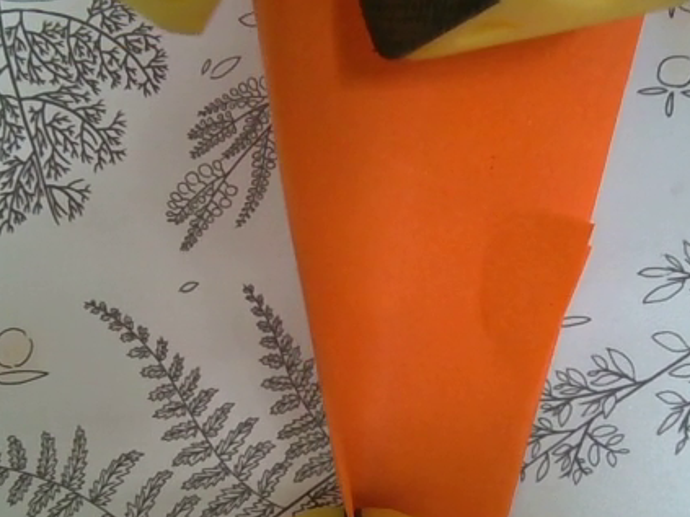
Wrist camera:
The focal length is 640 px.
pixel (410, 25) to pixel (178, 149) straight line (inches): 2
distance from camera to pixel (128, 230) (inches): 4
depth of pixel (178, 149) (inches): 4
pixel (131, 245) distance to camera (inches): 4
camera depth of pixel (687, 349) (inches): 4
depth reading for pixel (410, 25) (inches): 3
